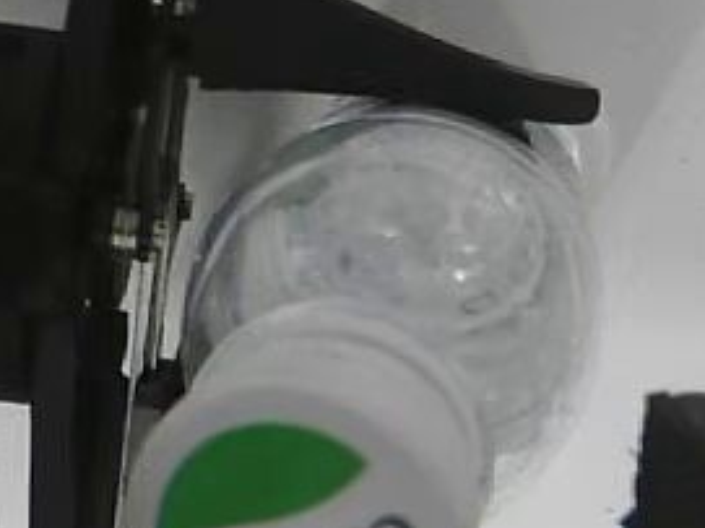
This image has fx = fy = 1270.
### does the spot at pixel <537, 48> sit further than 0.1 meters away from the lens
Yes

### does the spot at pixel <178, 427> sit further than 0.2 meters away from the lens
No

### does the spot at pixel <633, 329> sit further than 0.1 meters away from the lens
Yes

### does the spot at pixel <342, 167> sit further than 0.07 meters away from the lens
Yes

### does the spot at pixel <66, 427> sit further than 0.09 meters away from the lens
Yes

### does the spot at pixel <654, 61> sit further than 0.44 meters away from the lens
No

